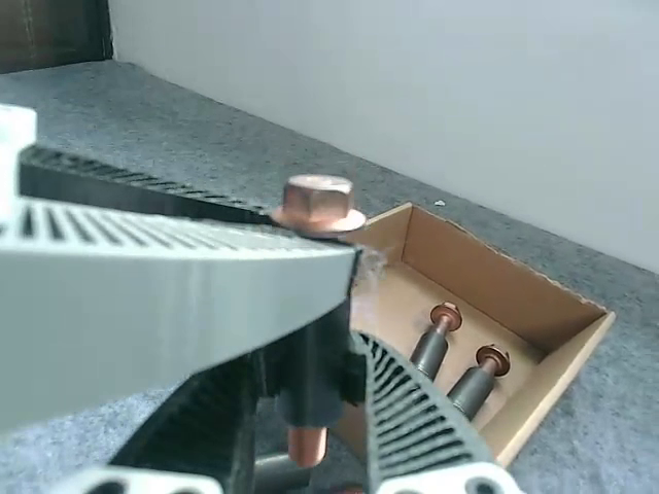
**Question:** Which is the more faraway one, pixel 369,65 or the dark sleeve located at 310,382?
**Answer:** pixel 369,65

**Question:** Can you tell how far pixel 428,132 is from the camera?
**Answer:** ~47.8 centimeters

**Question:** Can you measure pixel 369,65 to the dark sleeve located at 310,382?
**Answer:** ~43.9 centimeters

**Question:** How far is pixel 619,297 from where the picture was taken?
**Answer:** ~37.8 centimeters

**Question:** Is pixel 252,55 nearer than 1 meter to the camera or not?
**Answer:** yes

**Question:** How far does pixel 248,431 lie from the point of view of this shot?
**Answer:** ~8.7 centimeters

